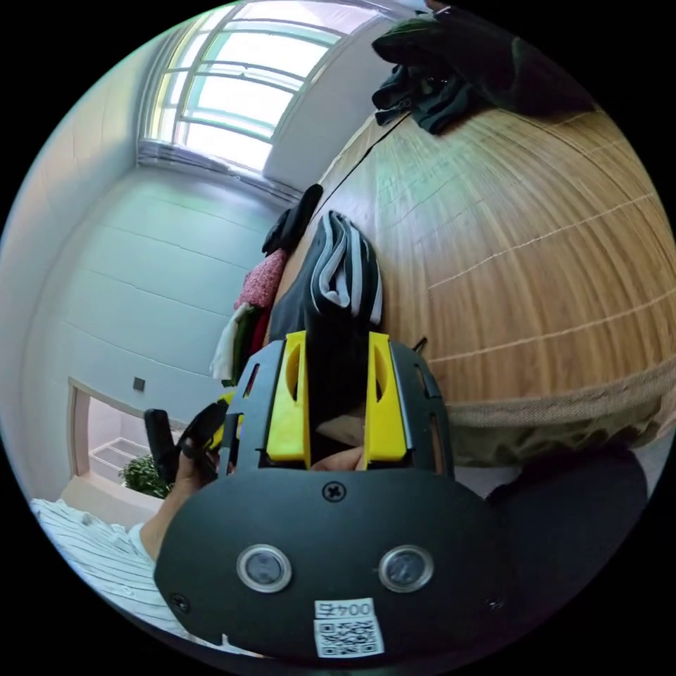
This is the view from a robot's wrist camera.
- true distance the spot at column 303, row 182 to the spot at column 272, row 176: 0.4 m
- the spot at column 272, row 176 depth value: 2.0 m
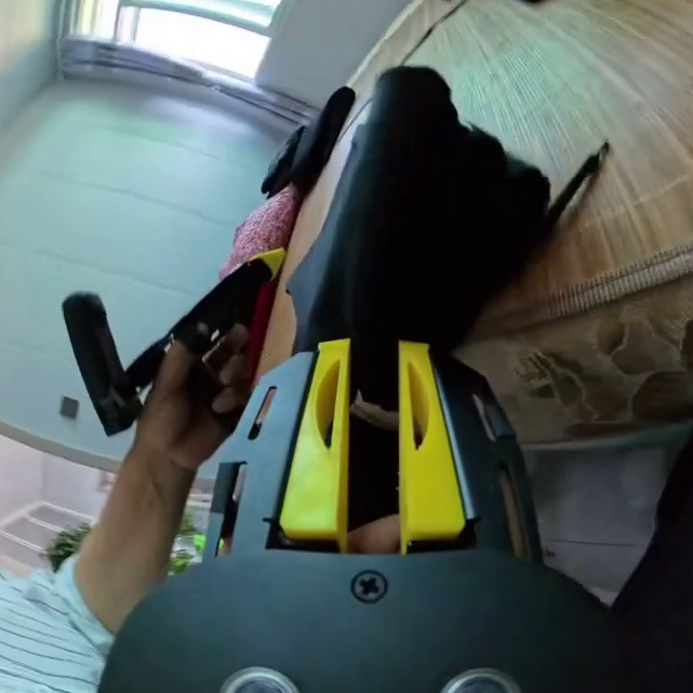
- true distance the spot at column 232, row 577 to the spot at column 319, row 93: 3.1 m
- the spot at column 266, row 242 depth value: 1.2 m
